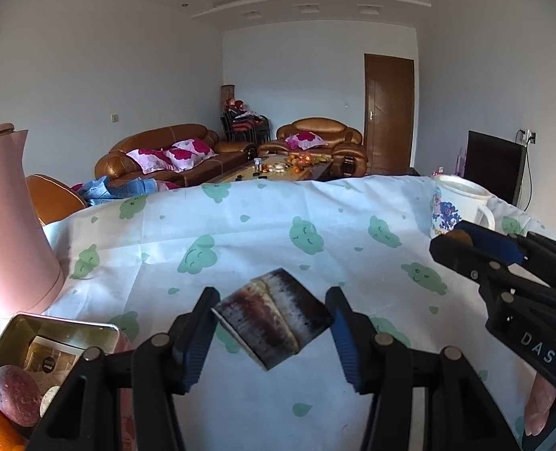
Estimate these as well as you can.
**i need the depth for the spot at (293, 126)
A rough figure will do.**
3.7 metres.

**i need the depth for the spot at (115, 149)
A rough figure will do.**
2.1 metres.

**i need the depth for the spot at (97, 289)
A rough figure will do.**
0.2 metres.

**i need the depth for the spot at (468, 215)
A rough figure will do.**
0.3 metres.

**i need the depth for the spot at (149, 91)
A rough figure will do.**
2.5 metres.

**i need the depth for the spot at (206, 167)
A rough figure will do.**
2.5 metres.

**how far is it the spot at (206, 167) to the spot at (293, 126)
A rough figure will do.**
1.8 metres.

